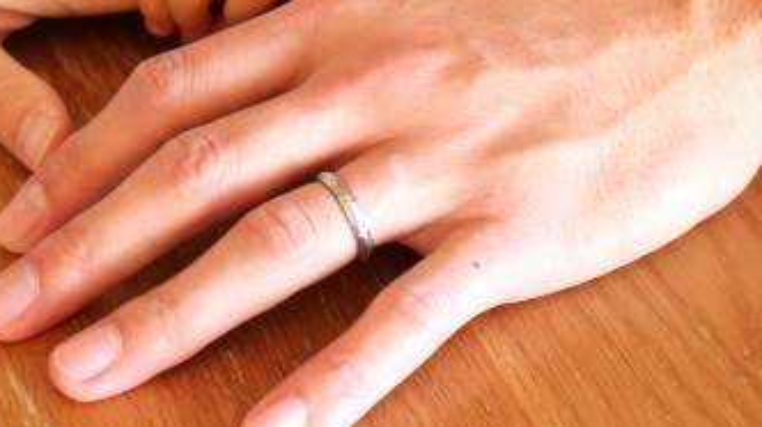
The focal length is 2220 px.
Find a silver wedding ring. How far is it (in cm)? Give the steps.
Pixel: (350, 212)
Edges: (327, 171), (370, 255)
Size in the image = √((370 - 327)² + (255 - 171)²) = 94 px
Real size ≈ 2.1 cm
Distance from the camera = focal length · real size / size in the image = 2220 · 2.1 / 94 = 49.6 cm
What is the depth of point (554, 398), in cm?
47.3
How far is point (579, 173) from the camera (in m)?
0.495
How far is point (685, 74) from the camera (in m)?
0.507
